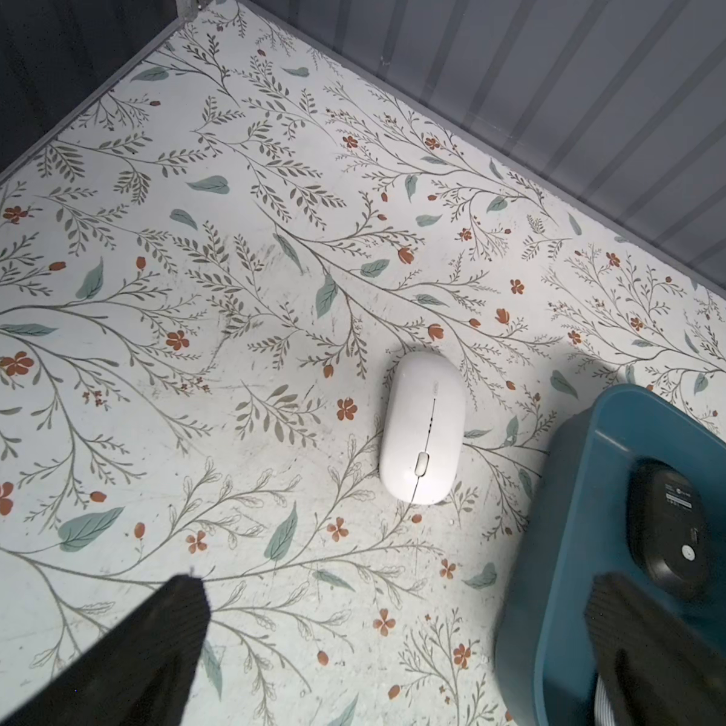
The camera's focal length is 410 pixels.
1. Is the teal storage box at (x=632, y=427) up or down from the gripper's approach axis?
To aim directly at the teal storage box at (x=632, y=427), the end effector must shift, in its own frame, down.
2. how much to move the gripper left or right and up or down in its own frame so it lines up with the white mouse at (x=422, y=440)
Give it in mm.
The in-plane displacement from the gripper axis to the white mouse at (x=422, y=440) amounts to 22 mm to the right and 88 mm down.
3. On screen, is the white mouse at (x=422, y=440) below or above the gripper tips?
In the picture, the white mouse at (x=422, y=440) is above the gripper tips.
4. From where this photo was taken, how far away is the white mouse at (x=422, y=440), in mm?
Close to 288 mm.
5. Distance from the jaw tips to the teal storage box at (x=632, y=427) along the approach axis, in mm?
The teal storage box at (x=632, y=427) is 227 mm ahead.
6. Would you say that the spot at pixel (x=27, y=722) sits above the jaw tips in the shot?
No.
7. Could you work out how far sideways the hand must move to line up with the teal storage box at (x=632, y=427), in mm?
207 mm to the right, approximately.
